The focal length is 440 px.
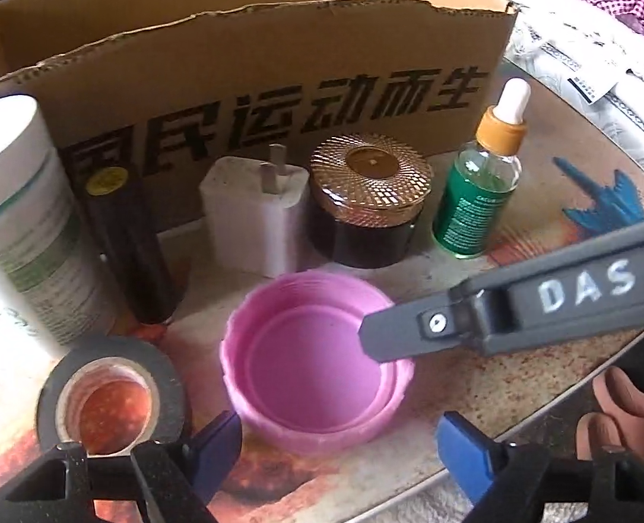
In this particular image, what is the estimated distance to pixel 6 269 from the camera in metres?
0.126

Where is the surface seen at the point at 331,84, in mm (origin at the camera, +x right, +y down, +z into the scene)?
(4, -86, 205)

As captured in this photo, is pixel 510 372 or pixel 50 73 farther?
pixel 510 372

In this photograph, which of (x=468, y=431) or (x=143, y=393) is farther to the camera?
(x=143, y=393)

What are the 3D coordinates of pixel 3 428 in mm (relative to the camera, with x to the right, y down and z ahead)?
(-155, 74, 161)

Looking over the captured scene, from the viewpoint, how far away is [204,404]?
17.7 centimetres

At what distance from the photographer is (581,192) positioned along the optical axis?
29.4 cm

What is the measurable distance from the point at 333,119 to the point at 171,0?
223mm

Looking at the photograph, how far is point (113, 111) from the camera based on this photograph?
0.528 ft

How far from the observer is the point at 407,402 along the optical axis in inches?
7.23

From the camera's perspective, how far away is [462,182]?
206 mm

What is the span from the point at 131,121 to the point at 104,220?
0.049 metres

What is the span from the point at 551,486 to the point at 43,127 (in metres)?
0.183

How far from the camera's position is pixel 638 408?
640mm

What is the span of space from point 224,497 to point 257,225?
0.115m

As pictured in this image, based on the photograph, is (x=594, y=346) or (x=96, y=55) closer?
(x=96, y=55)

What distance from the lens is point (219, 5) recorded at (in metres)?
0.341

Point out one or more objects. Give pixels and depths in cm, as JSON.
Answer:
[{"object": "upturned pink plastic screw lid", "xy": [316, 371], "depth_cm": 16.8}, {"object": "worktop", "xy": [542, 363], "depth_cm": 19.9}]
